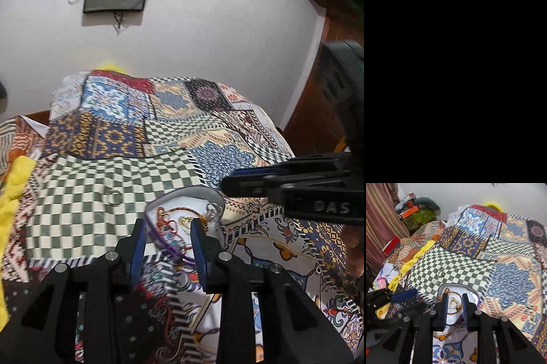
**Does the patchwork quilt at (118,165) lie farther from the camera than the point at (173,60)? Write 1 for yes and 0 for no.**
0

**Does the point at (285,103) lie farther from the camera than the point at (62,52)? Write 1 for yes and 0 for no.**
1

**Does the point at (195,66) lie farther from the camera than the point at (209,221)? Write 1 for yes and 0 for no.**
1

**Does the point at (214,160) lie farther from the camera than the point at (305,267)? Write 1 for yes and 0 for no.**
1

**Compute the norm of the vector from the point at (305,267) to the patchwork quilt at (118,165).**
31.8 cm

